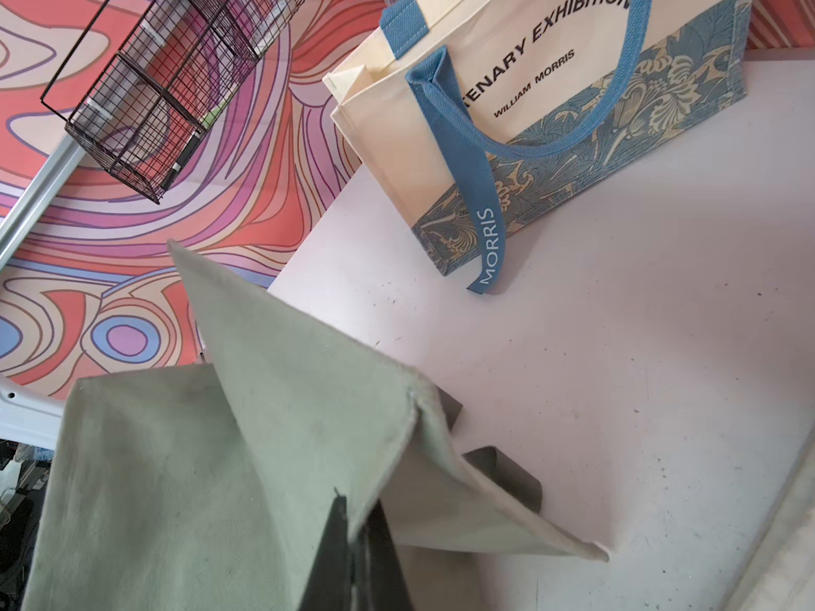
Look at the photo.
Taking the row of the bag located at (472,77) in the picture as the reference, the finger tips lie below it.
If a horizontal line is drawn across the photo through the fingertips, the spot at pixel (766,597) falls below it.
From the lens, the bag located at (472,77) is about 0.322 m away.
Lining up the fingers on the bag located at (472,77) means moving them 0.100 m right and 0.125 m up.
